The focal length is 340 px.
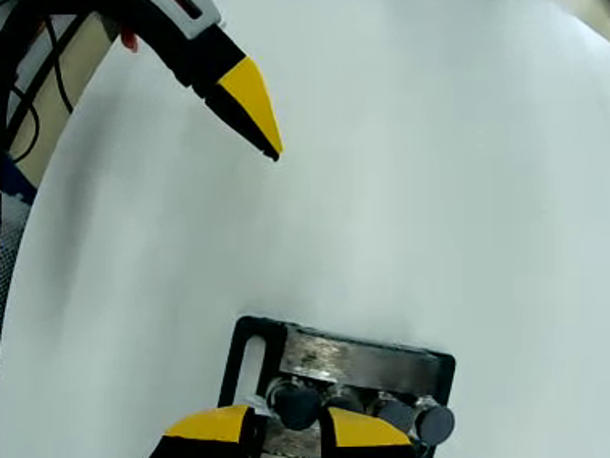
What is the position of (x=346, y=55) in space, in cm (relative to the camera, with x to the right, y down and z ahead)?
(3.6, -14.5, 26.0)

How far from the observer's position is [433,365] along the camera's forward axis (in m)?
0.156

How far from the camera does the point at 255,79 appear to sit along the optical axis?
145 mm

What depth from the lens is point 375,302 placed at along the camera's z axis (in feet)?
0.674

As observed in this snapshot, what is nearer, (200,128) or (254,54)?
(200,128)

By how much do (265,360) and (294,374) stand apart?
0.141ft

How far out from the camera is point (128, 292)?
19.6 centimetres

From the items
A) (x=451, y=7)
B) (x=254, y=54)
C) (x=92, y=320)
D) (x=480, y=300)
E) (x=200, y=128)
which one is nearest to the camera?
(x=92, y=320)

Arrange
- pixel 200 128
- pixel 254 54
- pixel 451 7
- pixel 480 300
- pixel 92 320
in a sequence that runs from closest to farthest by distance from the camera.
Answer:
pixel 92 320
pixel 480 300
pixel 200 128
pixel 254 54
pixel 451 7

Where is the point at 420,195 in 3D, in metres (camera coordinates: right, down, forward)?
(0.080, -0.023, 0.228)

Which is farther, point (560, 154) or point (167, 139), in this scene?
point (560, 154)

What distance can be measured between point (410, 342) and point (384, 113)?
0.539 ft

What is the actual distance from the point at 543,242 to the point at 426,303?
12.1 cm

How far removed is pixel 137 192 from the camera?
8.44 inches

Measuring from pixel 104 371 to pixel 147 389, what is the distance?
0.033m

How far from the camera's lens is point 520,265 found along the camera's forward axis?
0.720 feet

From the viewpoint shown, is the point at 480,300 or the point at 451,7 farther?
the point at 451,7

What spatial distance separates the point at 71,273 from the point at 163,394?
4.14 inches

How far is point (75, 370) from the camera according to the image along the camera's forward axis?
17.8 cm

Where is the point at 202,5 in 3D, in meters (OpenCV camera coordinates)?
(-0.044, -0.103, 0.126)

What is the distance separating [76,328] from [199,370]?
9.2 cm

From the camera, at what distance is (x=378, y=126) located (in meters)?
0.241

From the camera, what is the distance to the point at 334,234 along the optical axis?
21.6 centimetres
